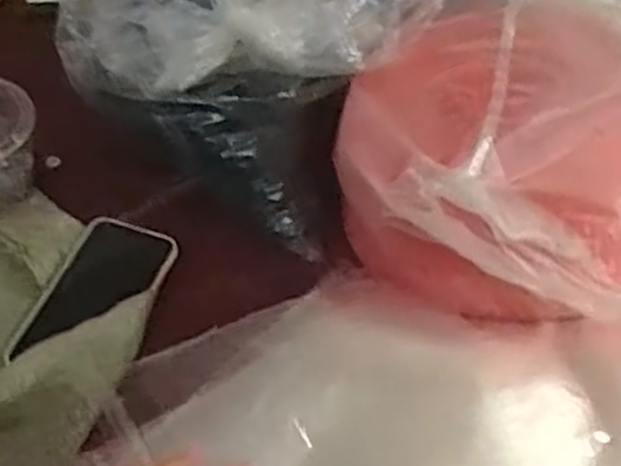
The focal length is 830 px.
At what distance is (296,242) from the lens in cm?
71.1

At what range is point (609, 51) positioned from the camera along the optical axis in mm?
638

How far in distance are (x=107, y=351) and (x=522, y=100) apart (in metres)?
0.350

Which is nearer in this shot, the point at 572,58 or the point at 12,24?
the point at 572,58

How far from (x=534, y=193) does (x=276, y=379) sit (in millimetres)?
216

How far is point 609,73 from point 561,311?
0.184m

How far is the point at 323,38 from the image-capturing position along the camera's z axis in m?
0.655

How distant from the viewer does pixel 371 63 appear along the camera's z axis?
67.8cm

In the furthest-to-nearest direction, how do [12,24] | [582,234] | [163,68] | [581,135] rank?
[12,24] → [163,68] → [581,135] → [582,234]

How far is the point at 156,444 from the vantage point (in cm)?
51.9

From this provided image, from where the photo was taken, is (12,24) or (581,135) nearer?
(581,135)

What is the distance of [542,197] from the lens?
56.2 centimetres

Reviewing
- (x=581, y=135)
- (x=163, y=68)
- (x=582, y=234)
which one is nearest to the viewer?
(x=582, y=234)

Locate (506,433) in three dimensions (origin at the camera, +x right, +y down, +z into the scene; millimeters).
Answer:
(130, 133, 545)

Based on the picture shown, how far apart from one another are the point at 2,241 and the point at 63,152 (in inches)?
4.40

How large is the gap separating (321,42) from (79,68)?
0.222 meters

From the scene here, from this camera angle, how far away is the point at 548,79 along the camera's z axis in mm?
619

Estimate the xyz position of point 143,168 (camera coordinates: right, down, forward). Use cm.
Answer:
(-14.5, -5.6, 72.3)

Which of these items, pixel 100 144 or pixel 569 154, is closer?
pixel 569 154

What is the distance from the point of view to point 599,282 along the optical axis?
53.9 centimetres

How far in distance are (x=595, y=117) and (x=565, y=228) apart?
0.365 feet

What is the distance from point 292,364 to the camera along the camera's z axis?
570 millimetres

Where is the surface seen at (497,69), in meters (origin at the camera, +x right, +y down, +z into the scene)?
(0.135, -0.118, 0.610)
